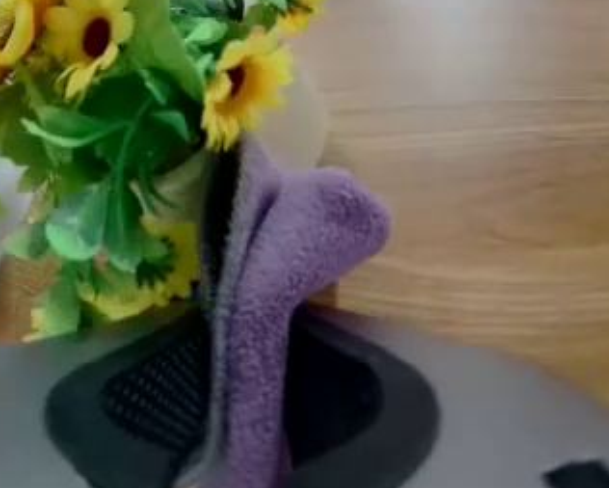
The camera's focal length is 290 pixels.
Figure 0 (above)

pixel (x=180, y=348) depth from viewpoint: 8.0 cm
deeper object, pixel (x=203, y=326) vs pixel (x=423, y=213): pixel (x=423, y=213)
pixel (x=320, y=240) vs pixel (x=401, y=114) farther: pixel (x=401, y=114)
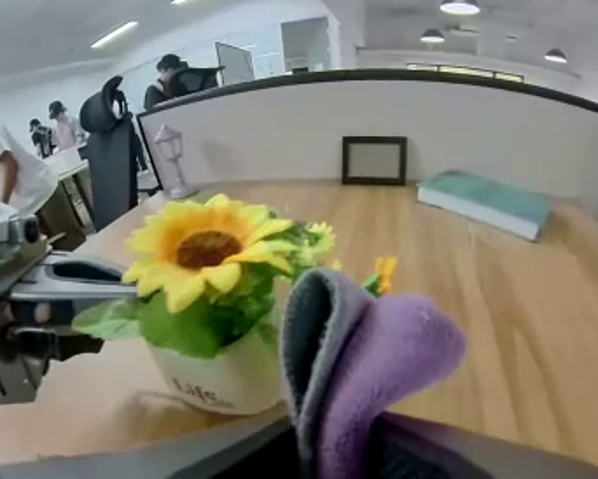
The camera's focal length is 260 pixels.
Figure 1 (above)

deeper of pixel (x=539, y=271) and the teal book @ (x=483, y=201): the teal book @ (x=483, y=201)
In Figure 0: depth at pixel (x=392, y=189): 15.9 cm
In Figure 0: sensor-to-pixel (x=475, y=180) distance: 15.2 cm
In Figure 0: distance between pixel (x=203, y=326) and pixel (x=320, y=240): 4.6 cm
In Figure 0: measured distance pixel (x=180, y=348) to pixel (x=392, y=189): 12.8 cm
